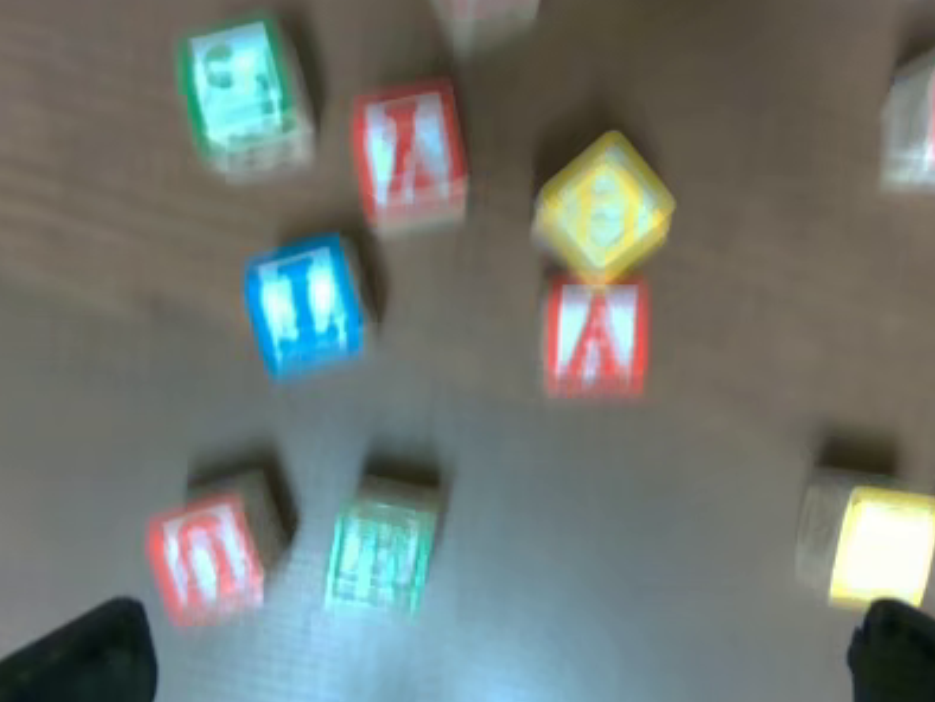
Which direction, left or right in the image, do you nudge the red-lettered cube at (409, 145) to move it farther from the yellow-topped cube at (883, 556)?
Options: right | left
left
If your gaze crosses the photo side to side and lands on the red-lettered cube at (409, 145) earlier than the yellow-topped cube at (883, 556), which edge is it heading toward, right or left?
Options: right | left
right
